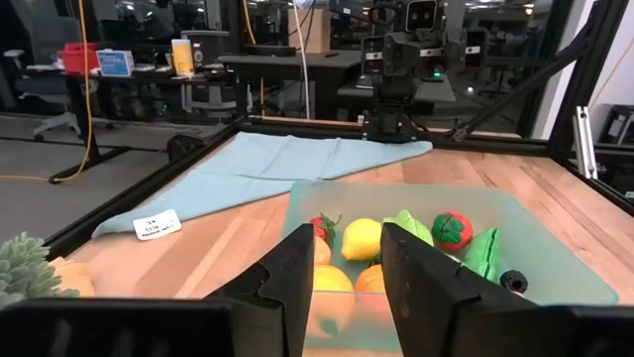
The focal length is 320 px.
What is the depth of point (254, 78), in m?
1.12
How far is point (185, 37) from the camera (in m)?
2.31
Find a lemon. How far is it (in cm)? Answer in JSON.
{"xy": [362, 234], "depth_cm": 34.0}
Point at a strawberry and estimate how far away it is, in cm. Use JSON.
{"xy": [322, 222], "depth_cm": 37.1}
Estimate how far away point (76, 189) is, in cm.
220.4
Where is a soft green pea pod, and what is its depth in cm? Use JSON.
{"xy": [482, 254], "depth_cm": 31.9}
